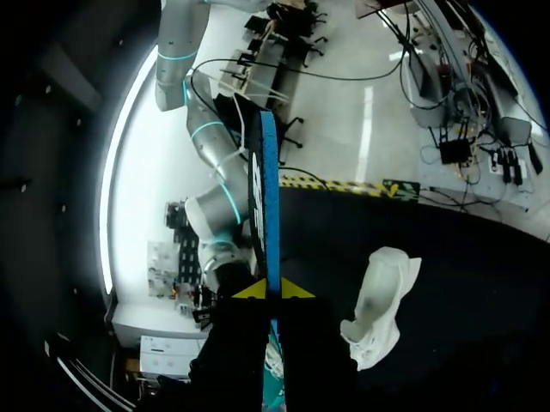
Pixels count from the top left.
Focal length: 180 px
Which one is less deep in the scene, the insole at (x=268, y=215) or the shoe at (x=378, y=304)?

From the camera's viewpoint, the closer of the insole at (x=268, y=215) and the shoe at (x=378, y=304) is the insole.

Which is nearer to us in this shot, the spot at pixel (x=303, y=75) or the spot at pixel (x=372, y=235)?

Comparing the spot at pixel (x=303, y=75) with the spot at pixel (x=372, y=235), the nearer to the camera is the spot at pixel (x=372, y=235).

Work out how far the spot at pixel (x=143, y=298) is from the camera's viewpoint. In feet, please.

Along the camera's viewing axis, the spot at pixel (x=143, y=298) is 8.4 ft out.

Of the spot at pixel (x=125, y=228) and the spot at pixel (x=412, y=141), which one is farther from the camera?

In this photo, of the spot at pixel (x=412, y=141) and the spot at pixel (x=125, y=228), the more distant one is the spot at pixel (x=125, y=228).

